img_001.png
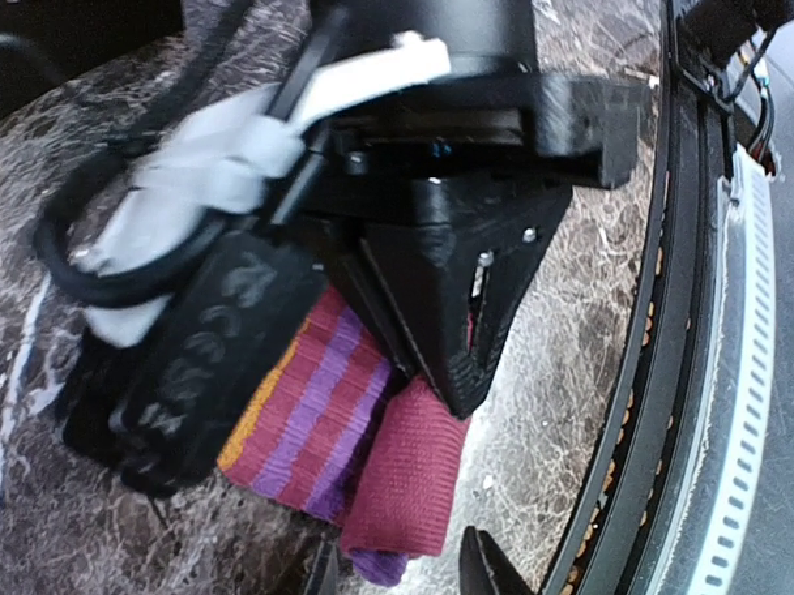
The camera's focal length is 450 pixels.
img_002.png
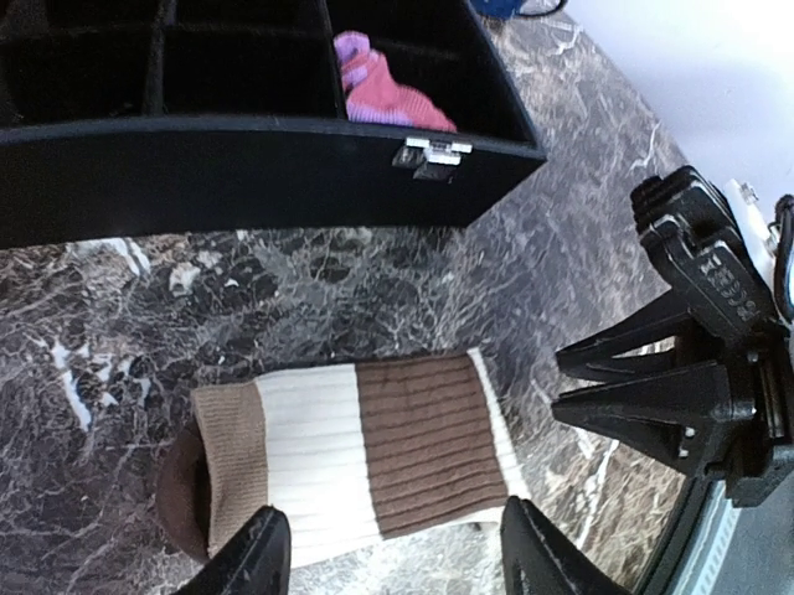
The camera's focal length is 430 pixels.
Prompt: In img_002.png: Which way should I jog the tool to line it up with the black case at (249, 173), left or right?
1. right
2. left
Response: 2

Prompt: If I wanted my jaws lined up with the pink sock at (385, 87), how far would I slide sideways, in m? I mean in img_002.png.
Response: Left by 0.003 metres.

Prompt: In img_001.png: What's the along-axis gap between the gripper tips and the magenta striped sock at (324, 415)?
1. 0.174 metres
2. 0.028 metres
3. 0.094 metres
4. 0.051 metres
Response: 4

